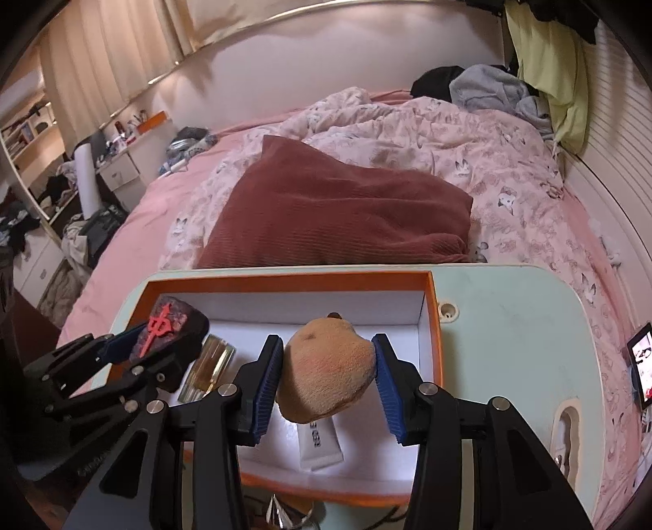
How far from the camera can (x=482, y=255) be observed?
0.371 meters

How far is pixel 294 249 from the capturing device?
0.249 m

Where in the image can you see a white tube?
(320, 444)

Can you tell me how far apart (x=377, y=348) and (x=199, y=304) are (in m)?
0.177

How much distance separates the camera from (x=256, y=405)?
2.79 inches

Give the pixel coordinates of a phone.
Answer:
(641,362)

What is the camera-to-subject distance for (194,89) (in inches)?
38.47

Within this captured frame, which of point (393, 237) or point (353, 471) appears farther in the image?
point (393, 237)

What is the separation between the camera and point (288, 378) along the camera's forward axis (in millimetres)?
102

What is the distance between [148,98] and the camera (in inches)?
37.81

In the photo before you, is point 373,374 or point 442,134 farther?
point 442,134

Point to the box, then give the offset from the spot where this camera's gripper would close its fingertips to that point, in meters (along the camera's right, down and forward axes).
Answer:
[434, 326], offset (0.060, -0.009, 0.003)

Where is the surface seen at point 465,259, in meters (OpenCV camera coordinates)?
(0.142, -0.019, 0.228)

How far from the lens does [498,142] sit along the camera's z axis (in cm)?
50.2

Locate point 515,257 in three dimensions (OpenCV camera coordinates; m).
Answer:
(0.327, -0.036, 0.345)

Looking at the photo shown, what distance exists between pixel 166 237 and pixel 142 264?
0.400 ft

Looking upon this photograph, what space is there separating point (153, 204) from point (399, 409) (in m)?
1.222

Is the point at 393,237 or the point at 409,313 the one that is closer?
the point at 409,313

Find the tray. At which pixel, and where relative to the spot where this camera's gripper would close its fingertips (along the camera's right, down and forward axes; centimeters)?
[509,347], offset (15.1, 2.1, 3.4)

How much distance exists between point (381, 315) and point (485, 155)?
0.581 metres

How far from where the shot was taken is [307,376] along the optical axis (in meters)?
0.099

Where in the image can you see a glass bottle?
(210,367)

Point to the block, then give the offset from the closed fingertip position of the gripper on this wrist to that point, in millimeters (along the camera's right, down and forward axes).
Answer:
(167,321), offset (-102, -9, 4)
